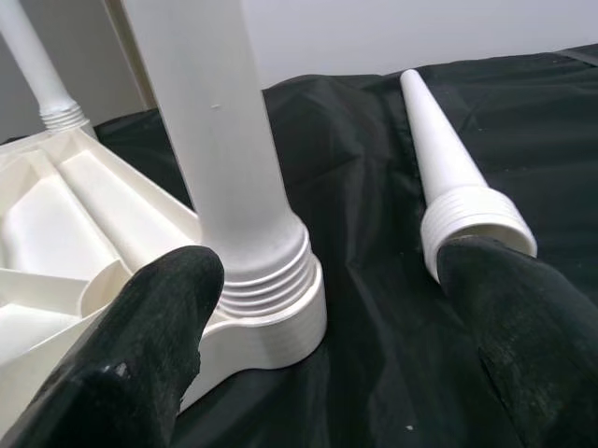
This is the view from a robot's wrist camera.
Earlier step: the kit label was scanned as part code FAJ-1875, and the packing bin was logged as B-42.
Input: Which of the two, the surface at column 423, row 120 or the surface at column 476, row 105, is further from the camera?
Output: surface at column 476, row 105
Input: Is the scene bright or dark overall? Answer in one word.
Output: Bright
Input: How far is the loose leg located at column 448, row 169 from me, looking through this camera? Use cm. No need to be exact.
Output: 23
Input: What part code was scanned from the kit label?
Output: FAJ-1875
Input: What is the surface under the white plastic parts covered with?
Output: It is covered with a wrinkled black sheet.
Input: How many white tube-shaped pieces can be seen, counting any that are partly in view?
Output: Three pieces
